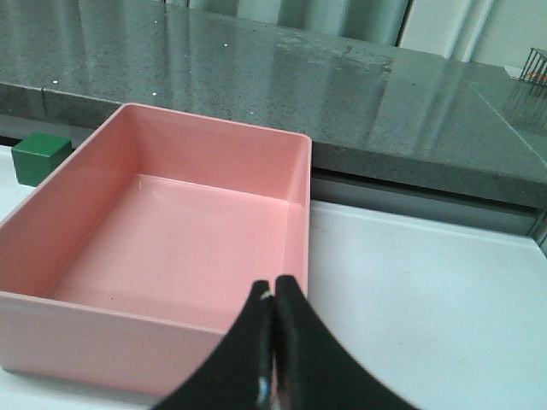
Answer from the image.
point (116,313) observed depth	10.7 in
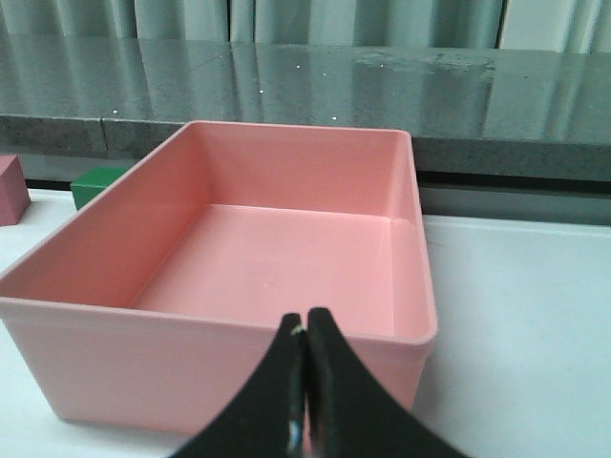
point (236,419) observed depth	2.8 in
